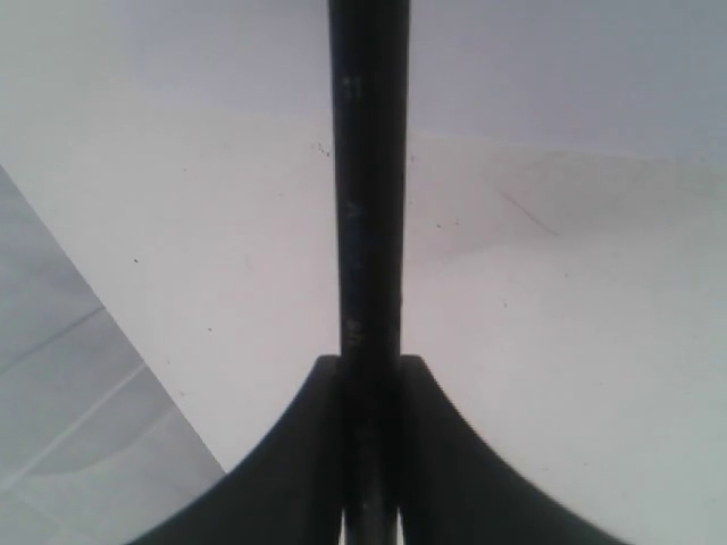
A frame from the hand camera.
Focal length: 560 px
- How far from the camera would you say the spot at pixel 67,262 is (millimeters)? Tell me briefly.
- The spot at pixel 67,262 has a depth from the camera of 353 millimeters.
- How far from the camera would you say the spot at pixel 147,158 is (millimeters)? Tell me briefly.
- The spot at pixel 147,158 has a depth from the camera of 216 millimeters.
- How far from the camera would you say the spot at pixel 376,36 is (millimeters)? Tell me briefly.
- The spot at pixel 376,36 has a depth from the camera of 76 millimeters.
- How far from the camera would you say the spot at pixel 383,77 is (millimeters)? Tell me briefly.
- The spot at pixel 383,77 has a depth from the camera of 78 millimeters.
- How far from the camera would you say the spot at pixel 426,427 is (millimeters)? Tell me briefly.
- The spot at pixel 426,427 has a depth from the camera of 86 millimeters.
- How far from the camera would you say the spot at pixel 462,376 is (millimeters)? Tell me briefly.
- The spot at pixel 462,376 has a depth from the camera of 177 millimeters.
